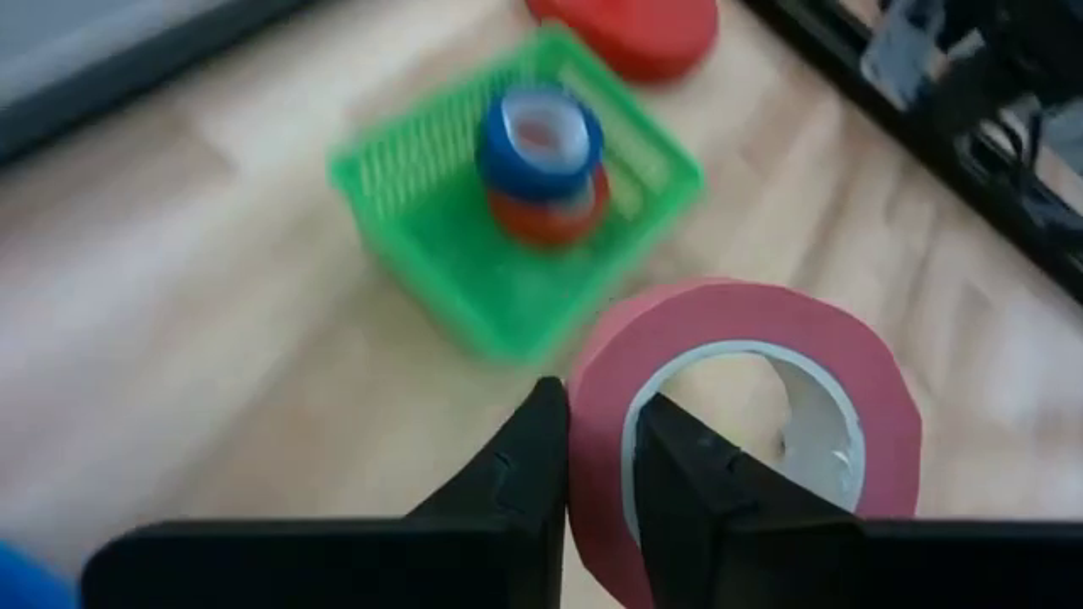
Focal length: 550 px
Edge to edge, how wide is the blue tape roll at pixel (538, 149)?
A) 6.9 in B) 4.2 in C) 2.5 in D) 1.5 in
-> C) 2.5 in
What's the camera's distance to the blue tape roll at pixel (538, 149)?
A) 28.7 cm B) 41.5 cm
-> A) 28.7 cm
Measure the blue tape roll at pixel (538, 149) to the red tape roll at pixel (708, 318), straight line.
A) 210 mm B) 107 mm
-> A) 210 mm
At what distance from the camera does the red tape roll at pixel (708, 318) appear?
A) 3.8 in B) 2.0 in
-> A) 3.8 in
